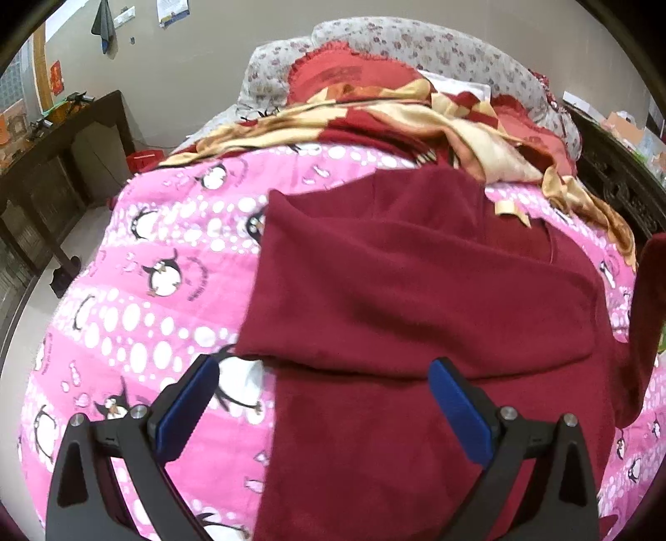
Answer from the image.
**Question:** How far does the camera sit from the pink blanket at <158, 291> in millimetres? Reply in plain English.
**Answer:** Looks like 195 mm.

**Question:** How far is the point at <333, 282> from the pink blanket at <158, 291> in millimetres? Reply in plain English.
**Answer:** Roughly 155 mm.

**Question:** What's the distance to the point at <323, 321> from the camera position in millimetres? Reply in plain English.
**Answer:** Somewhere near 177 mm.

